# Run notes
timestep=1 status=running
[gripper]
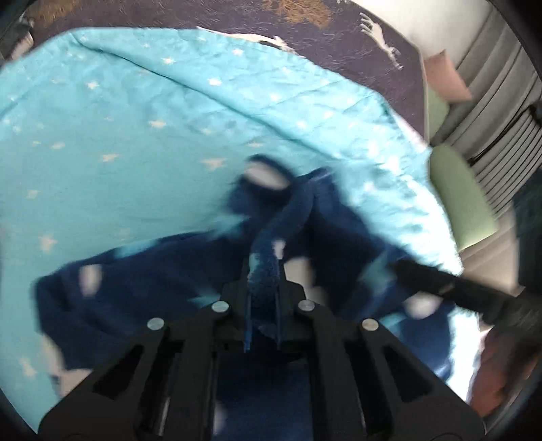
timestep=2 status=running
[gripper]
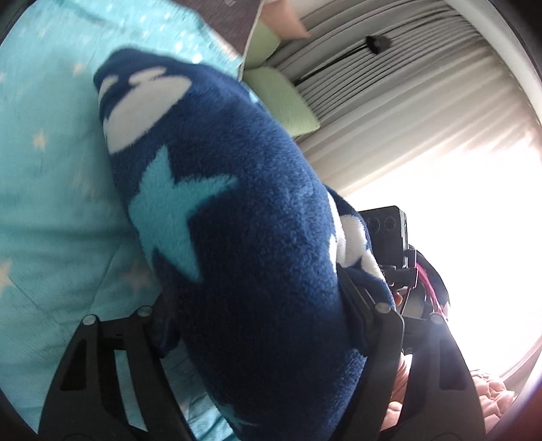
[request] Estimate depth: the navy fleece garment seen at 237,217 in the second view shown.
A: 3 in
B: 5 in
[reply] A
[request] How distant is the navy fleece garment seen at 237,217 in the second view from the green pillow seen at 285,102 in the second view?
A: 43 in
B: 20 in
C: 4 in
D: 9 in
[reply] A
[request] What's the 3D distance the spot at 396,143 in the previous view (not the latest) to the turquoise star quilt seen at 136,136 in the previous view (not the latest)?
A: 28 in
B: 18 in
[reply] A
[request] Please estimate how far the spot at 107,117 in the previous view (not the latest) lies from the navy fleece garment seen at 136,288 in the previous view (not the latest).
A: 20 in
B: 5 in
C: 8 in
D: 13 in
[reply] D
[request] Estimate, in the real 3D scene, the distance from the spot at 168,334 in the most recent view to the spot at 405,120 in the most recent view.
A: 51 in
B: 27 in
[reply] A
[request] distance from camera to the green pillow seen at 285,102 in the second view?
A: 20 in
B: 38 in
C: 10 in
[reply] B
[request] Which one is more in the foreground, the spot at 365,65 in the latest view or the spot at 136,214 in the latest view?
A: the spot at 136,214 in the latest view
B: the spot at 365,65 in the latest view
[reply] A
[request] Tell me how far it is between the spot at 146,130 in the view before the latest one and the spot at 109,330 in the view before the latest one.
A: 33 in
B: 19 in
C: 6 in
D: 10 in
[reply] D
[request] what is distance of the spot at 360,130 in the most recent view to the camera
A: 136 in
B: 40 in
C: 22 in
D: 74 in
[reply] B
